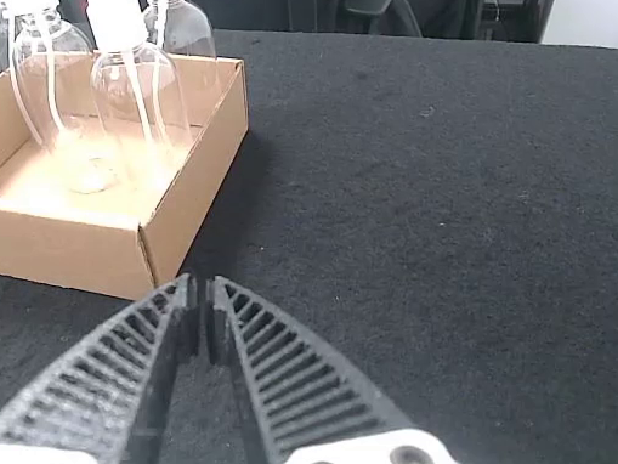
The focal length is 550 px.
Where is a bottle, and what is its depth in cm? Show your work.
Position in the image: (135, 81)
Endpoints: (91, 75), (166, 55)
Apparent span = sqrt((166 - 91)**2 + (75 - 55)**2) = 78 px
Physical span ~ 3.7 cm
Depth = focal length * physical span / apparent span = 550 * 3.7 / 78 = 26.1 cm
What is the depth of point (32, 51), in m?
0.289
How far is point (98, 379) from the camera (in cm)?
9.7
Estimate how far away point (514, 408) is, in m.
0.203
